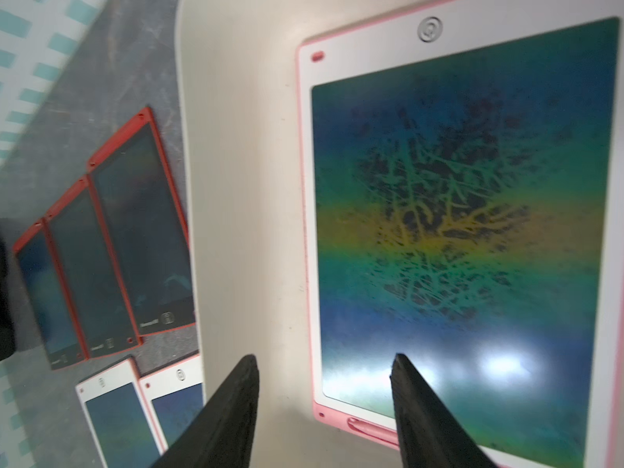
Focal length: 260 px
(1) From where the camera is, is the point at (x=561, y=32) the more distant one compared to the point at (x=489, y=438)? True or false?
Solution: False.
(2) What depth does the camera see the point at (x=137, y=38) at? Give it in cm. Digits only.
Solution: 28.5
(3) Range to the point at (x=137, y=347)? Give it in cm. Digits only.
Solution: 36.8
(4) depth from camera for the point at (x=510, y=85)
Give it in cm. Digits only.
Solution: 13.9
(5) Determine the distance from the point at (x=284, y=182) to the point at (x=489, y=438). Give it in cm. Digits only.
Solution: 22.4
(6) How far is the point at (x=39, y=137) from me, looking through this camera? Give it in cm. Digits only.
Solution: 41.7
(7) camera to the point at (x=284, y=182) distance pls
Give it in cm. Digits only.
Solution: 21.9
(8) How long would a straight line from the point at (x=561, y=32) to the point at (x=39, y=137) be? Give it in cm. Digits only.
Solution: 61.5
